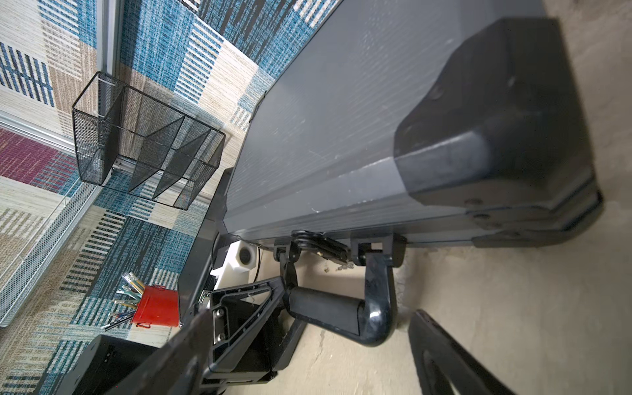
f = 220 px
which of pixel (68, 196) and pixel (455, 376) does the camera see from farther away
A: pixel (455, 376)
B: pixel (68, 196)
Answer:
B: pixel (68, 196)
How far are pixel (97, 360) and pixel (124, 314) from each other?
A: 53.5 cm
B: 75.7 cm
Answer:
A: 53.5 cm
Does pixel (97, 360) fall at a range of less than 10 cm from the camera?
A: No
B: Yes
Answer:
A: No
